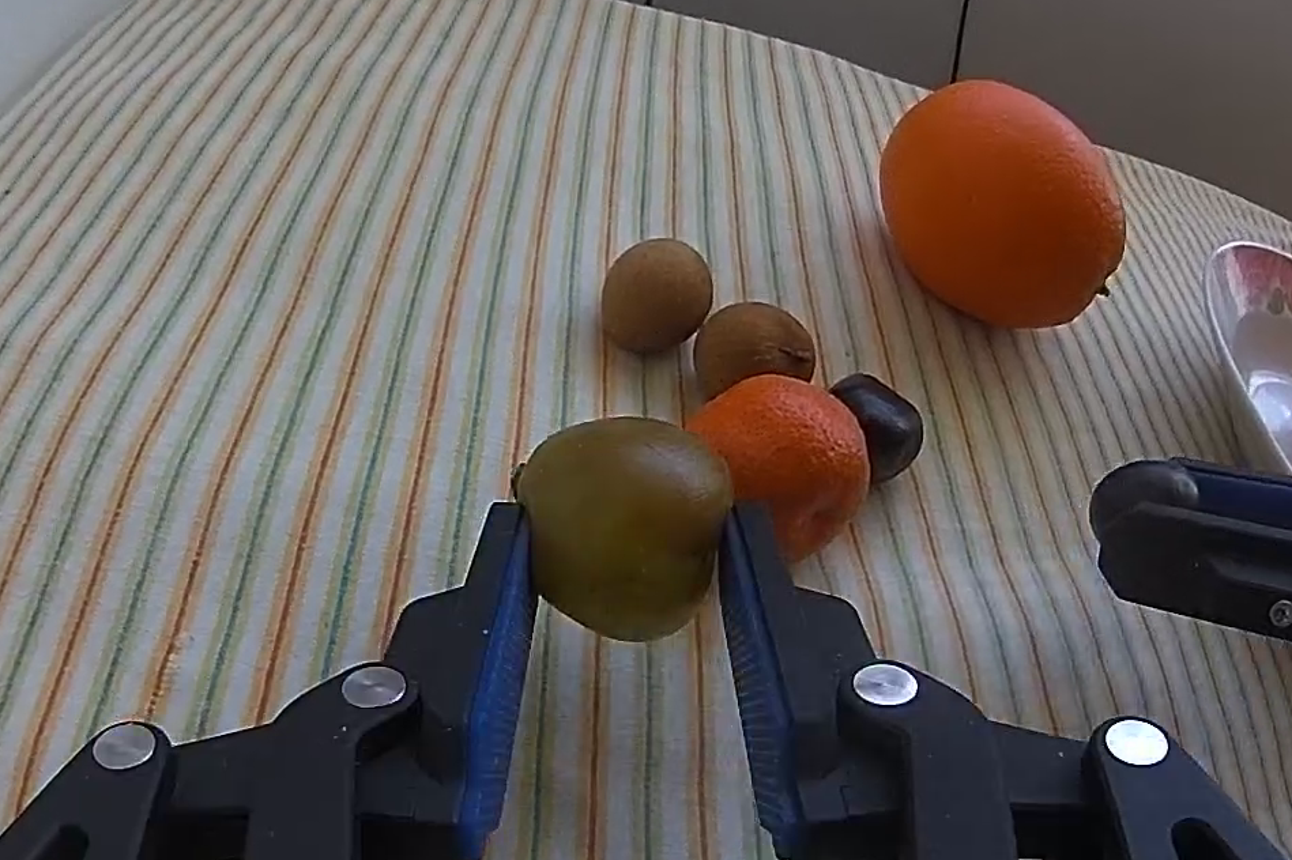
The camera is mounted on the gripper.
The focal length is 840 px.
Query: Does the green-brown fruit at (656, 295) span more than 6 cm in width?
Result: nope
Query: Someone wants to drag the striped cloth at (195, 374) to the green-brown fruit at (656, 295). Do they drag it right or left in the picture?
Result: right
Query: With respect to the picture, does the green-brown fruit at (656, 295) head down or up to reach the dull olive-green fruit at (626, 498)?
Result: down
Query: The striped cloth at (195, 374): which way does the dull olive-green fruit at (626, 498) have to move to get there, right or left?
Result: left
Query: Which way, closer to the camera or farther from it, must the dull olive-green fruit at (626, 498) be carried to arrive at the green-brown fruit at (656, 295)?
Result: farther
